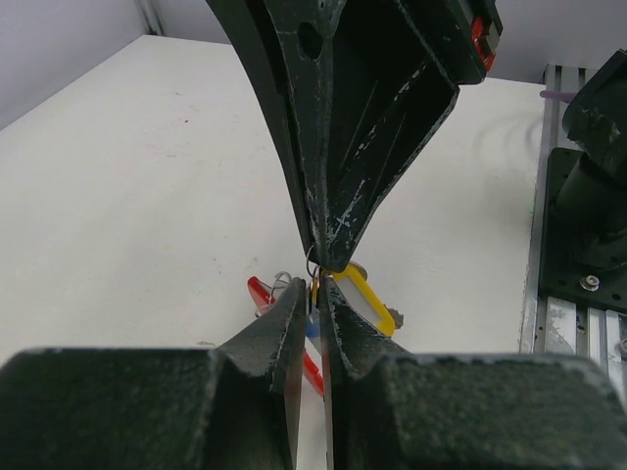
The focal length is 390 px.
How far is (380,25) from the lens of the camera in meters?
0.116

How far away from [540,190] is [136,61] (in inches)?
25.68

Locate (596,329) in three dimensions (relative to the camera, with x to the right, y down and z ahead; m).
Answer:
(0.225, 0.072, 0.302)

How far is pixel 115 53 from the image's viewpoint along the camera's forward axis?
2.284ft

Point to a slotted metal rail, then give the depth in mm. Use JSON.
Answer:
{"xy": [561, 327], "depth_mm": 306}

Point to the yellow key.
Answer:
(369, 300)

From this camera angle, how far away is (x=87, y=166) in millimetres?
479

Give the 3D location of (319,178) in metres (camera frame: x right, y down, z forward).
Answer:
(0.002, -0.019, 0.123)

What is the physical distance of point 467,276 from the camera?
0.339 meters

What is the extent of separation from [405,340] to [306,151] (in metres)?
0.228

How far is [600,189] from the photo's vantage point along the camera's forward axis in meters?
0.308

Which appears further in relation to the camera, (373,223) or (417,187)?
(417,187)

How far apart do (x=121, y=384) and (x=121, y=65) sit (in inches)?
29.91

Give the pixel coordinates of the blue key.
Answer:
(313, 329)

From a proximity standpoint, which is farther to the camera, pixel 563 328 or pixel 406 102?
pixel 563 328

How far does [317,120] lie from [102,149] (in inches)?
19.08

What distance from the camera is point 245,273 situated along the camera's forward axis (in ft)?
1.175

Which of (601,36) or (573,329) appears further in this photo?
(601,36)

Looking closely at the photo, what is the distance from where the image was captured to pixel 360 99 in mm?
126

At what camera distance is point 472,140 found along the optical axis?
457mm
